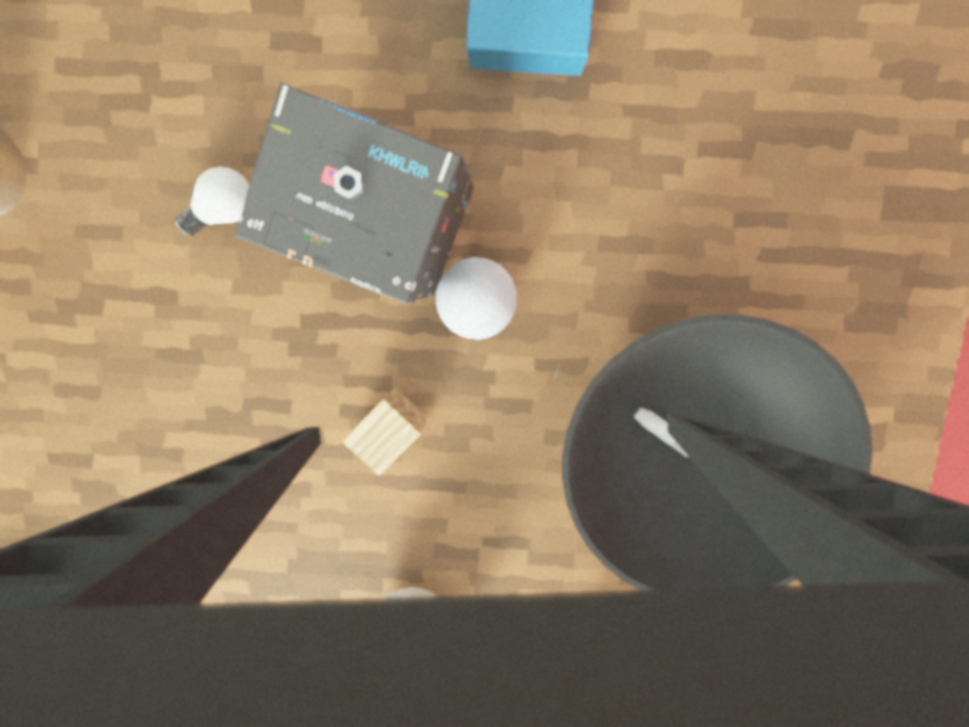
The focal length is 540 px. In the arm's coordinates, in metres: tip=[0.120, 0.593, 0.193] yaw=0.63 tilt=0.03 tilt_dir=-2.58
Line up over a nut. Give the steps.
Nut: pixel (342, 176)
Going straight down, the gripper lands at: (498, 361)
Error right in the image ≈ -0.053 m
Error up in the image ≈ 0.085 m
Image right, in the arm's axes = (cos(yaw), sin(yaw)) = (cos(0.63), sin(0.63)) = (0.808, 0.589)
Image up, in the arm's axes = (-sin(yaw), cos(yaw)) = (-0.589, 0.808)
Move = error right × image right + error up × image up = -0.053 × (0.808, 0.589) + 0.085 × (-0.589, 0.808) = (-0.093, 0.037) m
New position = tip + move = (0.120, 0.593) + (-0.093, 0.037) = (0.027, 0.630) m
Length of the move = √((-0.093)² + 0.037²) = 0.100 m
Lined up before moving (within 0.02 m)? 0.100 ≥ 0.02, so no
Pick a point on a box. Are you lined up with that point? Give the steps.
Box: pixel (365, 224)
Going straight down, the gripper lands at: (498, 361)
Error right in the image ≈ -0.047 m
Error up in the image ≈ 0.068 m
Image right, in the arm's axes = (cos(yaw), sin(yaw)) = (cos(0.63), sin(0.63)) = (0.808, 0.589)
Image up, in the arm's axes = (-sin(yaw), cos(yaw)) = (-0.589, 0.808)
Move = error right × image right + error up × image up = -0.047 × (0.808, 0.589) + 0.068 × (-0.589, 0.808) = (-0.078, 0.027) m
New position = tip + move = (0.120, 0.593) + (-0.078, 0.027) = (0.042, 0.620) m
Length of the move = √((-0.078)² + 0.027²) = 0.083 m
Lined up (within 0.02 m)? 0.083 ≥ 0.02, so no
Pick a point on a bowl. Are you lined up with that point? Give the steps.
Bowl: pixel (659, 485)
Going straight down, the gripper lands at: (498, 361)
Error right in the image ≈ 0.087 m
Error up in the image ≈ -0.072 m
Image right, in the arm's axes = (cos(yaw), sin(yaw)) = (cos(0.63), sin(0.63)) = (0.808, 0.589)
Image up, in the arm's axes = (-sin(yaw), cos(yaw)) = (-0.589, 0.808)
Move = error right × image right + error up × image up = 0.087 × (0.808, 0.589) + (-0.072) × (-0.589, 0.808) = (0.113, -0.007) m
New position = tip + move = (0.120, 0.593) + (0.113, -0.007) = (0.233, 0.586) m
Length of the move = √(0.113² + (-0.007)²) = 0.113 m
Lined up (within 0.02 m)? 0.113 ≥ 0.02, so no
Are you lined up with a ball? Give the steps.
Ball: pixel (476, 297)
Going straight down, the gripper lands at: (498, 361)
Error right in the image ≈ -0.008 m
Error up in the image ≈ 0.036 m
Image right, in the arm's axes = (cos(yaw), sin(yaw)) = (cos(0.63), sin(0.63)) = (0.808, 0.589)
Image up, in the arm's axes = (-sin(yaw), cos(yaw)) = (-0.589, 0.808)
Move = error right × image right + error up × image up = -0.008 × (0.808, 0.589) + 0.036 × (-0.589, 0.808) = (-0.028, 0.024) m
New position = tip + move = (0.120, 0.593) + (-0.028, 0.024) = (0.092, 0.617) m
Length of the move = √((-0.028)² + 0.024²) = 0.037 m
Lined up (within 0.02 m)? 0.037 ≥ 0.02, so no
